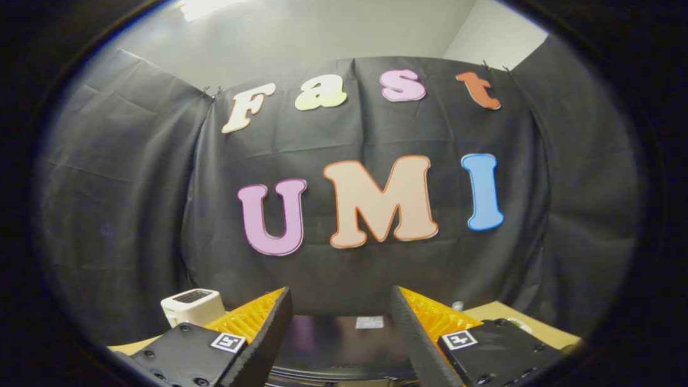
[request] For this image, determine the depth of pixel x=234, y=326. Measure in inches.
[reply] That's 2.8 inches.
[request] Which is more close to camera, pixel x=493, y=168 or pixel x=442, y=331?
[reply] Pixel x=442, y=331 is the nearer one.
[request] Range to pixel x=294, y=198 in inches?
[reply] Maybe 26.8 inches.
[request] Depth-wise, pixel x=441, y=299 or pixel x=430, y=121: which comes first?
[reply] Should be pixel x=441, y=299.
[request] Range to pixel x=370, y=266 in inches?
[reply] 23.7 inches.
